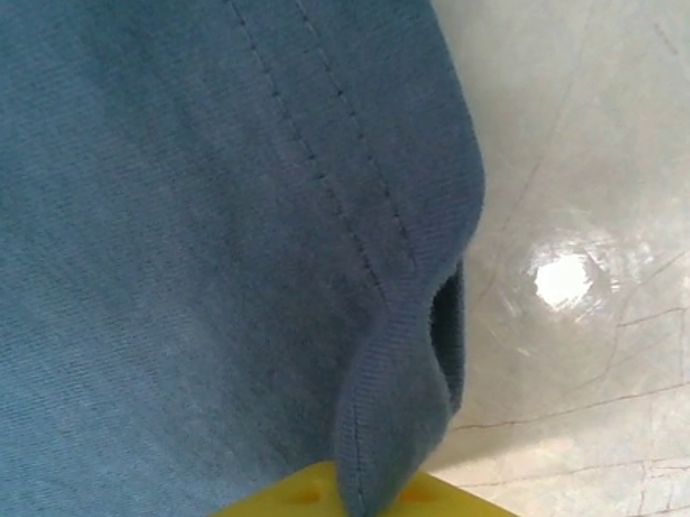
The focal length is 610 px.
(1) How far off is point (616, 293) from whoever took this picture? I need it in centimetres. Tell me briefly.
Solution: The range from the camera to point (616, 293) is 8.0cm.
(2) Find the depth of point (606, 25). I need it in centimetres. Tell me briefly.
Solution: The distance between the lens and point (606, 25) is 6.4cm.
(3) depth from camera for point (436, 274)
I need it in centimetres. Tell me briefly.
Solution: Point (436, 274) sits 7.3cm from the camera.
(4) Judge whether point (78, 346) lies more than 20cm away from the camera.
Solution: No.
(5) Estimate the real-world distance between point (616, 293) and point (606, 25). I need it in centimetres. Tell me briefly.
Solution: Point (606, 25) lies at a distance from point (616, 293) of about 3.4cm.
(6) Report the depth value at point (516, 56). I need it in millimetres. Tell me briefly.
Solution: Point (516, 56) has a depth from the camera of 66mm.
